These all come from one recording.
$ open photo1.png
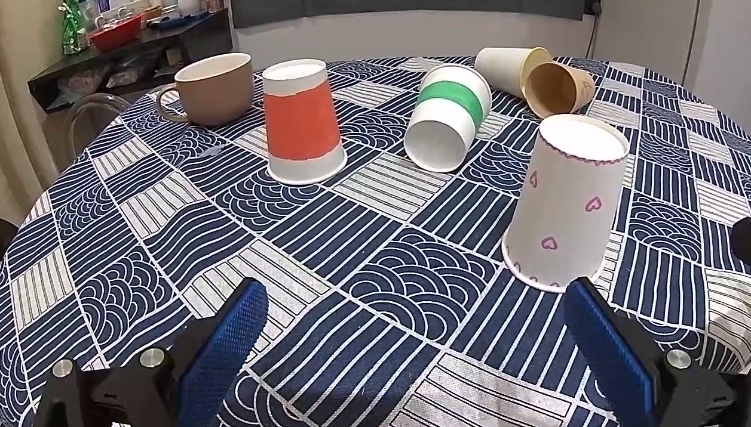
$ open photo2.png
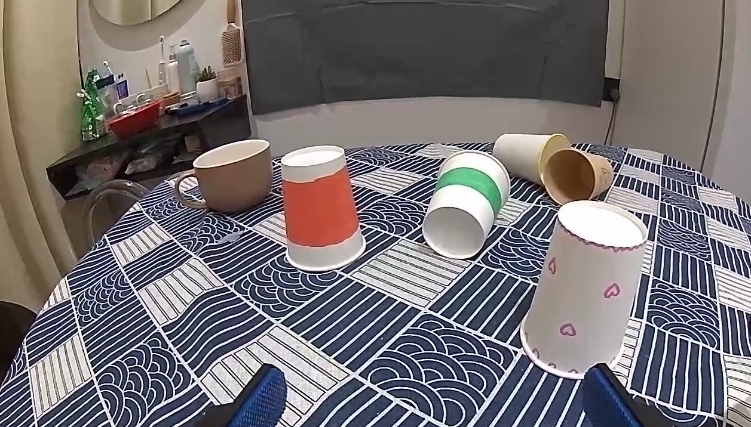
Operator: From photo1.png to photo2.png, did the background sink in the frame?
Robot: Yes.
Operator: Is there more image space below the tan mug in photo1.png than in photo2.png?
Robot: Yes.
